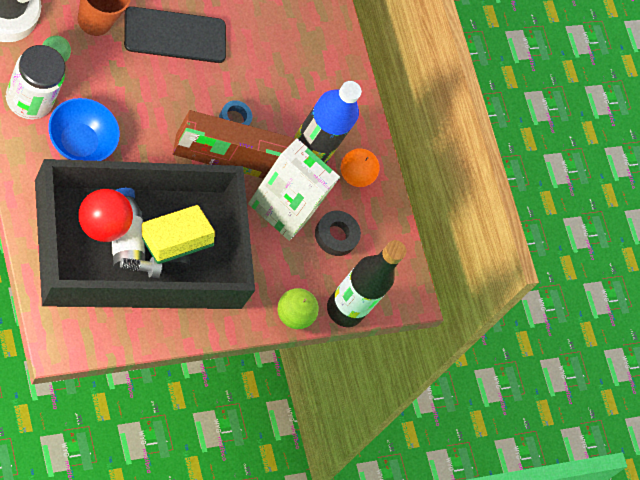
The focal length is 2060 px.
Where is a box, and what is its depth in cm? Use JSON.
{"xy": [293, 189], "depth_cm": 302.3}
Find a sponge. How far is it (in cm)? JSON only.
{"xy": [177, 234], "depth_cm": 297.5}
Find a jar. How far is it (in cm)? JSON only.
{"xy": [35, 82], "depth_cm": 298.0}
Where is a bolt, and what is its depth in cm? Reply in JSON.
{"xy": [143, 266], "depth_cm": 297.8}
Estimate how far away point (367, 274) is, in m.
2.966
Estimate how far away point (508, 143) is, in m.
4.427
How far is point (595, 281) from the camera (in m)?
4.355
